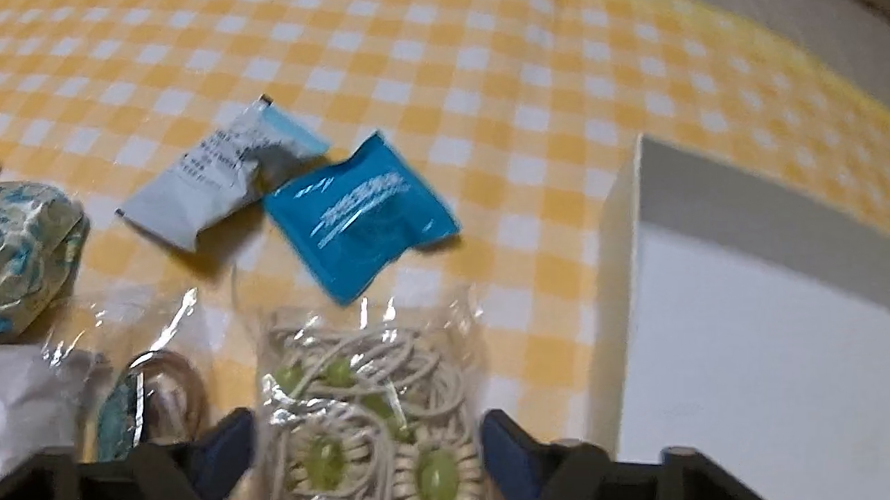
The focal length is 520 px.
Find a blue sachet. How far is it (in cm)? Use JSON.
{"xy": [362, 217], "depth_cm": 21.3}
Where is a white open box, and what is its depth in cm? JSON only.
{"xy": [778, 365], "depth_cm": 18.4}
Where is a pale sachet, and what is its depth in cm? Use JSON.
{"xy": [223, 175], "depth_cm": 21.7}
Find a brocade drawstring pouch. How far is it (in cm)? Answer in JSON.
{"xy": [2, 254], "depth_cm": 17.1}
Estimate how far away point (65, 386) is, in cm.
17.2
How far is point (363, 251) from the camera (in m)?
0.215
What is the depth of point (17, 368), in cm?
16.5
